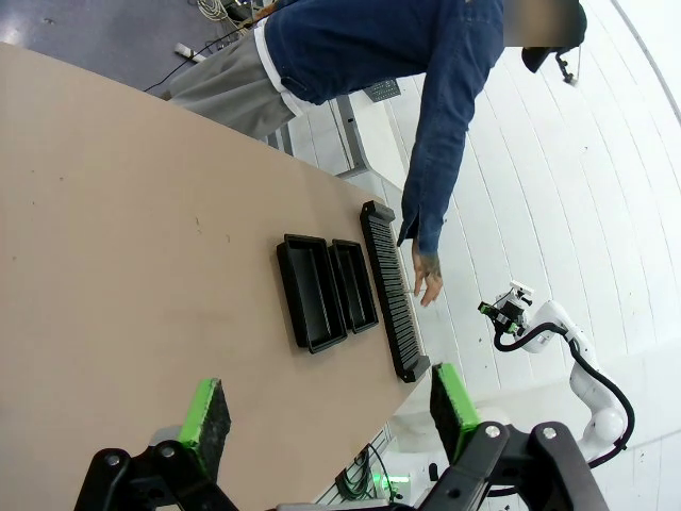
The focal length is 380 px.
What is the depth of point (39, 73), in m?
0.271
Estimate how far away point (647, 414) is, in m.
1.419
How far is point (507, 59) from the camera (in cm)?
192.2
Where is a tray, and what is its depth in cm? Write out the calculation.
Position in the image: (320, 311)
Endpoints: (299, 235), (324, 348)
Size in the image = sqrt((324 - 299)^2 + (348 - 235)^2) = 116 px
True size: about 18.9 cm
Depth = focal length * true size / size in the image = 380 * 18.9 / 116 = 61.9 cm
